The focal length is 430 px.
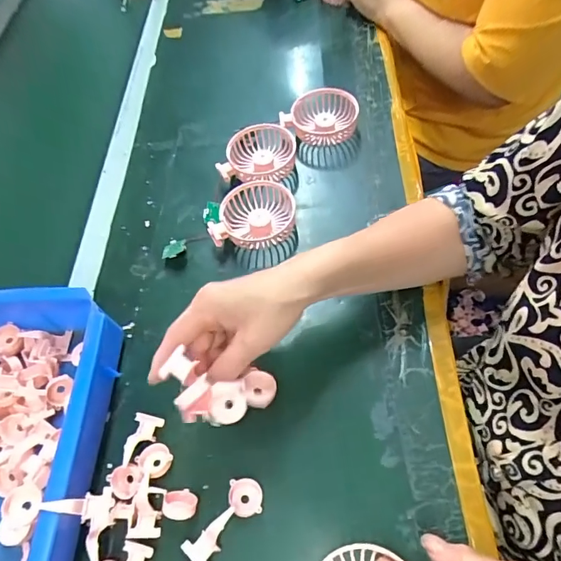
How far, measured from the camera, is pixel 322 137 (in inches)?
22.12

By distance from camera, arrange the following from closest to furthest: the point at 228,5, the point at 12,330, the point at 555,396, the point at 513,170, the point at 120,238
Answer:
the point at 555,396 → the point at 513,170 → the point at 12,330 → the point at 120,238 → the point at 228,5

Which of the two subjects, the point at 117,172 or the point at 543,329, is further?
the point at 117,172

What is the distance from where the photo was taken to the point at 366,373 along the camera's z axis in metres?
0.42

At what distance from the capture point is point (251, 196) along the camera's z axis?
55.2 cm

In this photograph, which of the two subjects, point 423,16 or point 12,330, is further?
point 423,16

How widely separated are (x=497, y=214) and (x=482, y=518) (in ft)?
0.84

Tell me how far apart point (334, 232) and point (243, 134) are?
0.628ft

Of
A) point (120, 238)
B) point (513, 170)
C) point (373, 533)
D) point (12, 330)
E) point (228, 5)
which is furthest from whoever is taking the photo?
point (228, 5)

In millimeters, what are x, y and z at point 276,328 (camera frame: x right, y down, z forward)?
(-3, 39, 344)

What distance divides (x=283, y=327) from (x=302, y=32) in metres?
0.62

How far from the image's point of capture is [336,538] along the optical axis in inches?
14.62

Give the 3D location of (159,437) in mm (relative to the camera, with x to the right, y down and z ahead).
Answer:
(-116, 150, 407)

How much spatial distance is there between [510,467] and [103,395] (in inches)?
14.70

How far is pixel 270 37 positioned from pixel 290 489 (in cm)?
71.6

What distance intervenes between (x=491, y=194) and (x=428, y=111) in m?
0.45

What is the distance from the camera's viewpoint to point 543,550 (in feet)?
1.06

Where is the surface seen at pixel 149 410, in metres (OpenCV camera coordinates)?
(-0.129, 0.128, 0.420)

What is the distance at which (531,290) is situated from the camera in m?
0.31

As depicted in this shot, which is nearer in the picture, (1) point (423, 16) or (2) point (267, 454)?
(2) point (267, 454)

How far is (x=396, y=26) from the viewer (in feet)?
2.27

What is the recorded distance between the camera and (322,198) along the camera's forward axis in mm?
536

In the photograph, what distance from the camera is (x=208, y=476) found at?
393mm
